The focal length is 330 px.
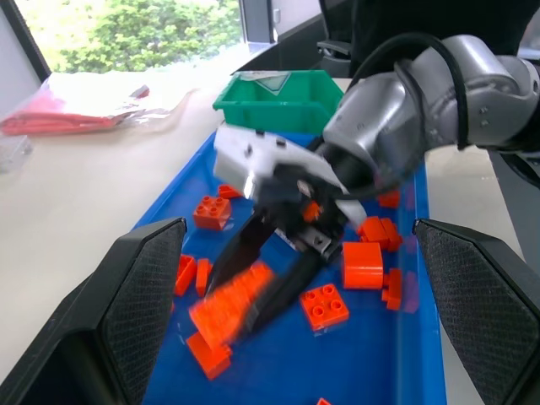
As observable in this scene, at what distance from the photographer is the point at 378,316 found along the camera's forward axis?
0.252 m

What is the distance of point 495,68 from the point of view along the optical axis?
7.94 inches

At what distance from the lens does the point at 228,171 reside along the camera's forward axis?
0.558ft

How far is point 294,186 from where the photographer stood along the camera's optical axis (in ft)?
0.594

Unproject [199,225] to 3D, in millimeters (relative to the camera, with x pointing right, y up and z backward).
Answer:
(-75, -23, -347)

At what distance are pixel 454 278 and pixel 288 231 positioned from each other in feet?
0.459

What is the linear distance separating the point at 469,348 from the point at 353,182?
5.69 inches

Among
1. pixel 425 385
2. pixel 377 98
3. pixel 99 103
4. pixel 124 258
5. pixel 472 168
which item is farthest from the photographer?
pixel 99 103

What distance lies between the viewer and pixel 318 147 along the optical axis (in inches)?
9.06

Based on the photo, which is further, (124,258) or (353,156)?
(353,156)

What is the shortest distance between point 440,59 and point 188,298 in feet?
0.836

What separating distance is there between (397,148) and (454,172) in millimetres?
229

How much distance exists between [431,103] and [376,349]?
17.1cm

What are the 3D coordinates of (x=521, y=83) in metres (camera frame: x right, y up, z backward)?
(0.161, 0.078, -0.211)

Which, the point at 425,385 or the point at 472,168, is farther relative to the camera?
the point at 472,168

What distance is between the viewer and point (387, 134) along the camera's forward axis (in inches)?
7.98

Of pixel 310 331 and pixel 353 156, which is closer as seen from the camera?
pixel 353 156

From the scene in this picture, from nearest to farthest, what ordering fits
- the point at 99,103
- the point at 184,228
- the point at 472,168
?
the point at 184,228 < the point at 472,168 < the point at 99,103

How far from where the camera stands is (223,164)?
6.70 inches

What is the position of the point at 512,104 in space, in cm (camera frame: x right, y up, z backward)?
(15.4, 6.4, -21.0)

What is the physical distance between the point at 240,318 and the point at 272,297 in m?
0.027

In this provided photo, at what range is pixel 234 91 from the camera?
0.494 meters

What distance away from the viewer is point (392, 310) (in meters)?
0.254
